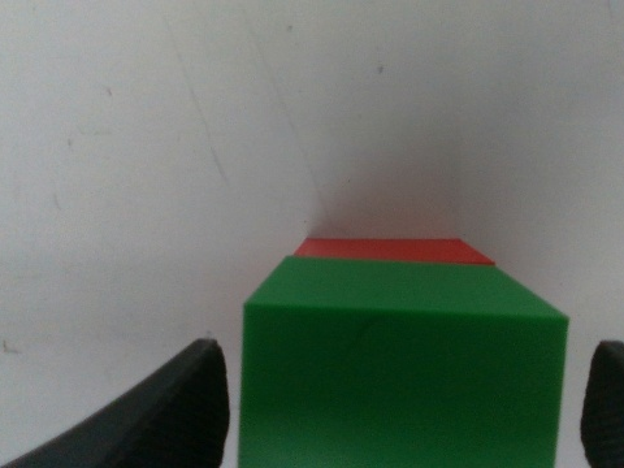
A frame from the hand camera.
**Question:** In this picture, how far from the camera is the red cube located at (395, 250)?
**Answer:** 6.6 inches

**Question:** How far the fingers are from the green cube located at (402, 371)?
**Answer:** 0.8 inches

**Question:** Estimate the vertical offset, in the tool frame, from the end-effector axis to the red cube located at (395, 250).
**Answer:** 0.3 inches up

